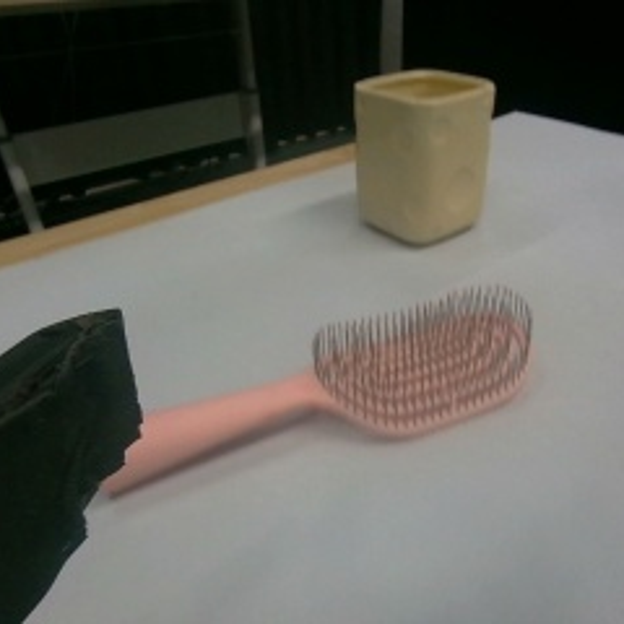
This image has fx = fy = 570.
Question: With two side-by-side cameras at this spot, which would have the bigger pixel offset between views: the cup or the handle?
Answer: The handle.

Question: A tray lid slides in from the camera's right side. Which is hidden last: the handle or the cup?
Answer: The handle.

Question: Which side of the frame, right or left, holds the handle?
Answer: Left.

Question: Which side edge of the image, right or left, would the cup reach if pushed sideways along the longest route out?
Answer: Left.

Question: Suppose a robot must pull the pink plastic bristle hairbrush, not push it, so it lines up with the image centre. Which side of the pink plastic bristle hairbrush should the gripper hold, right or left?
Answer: Left.

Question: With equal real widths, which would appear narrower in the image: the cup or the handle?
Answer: The cup.

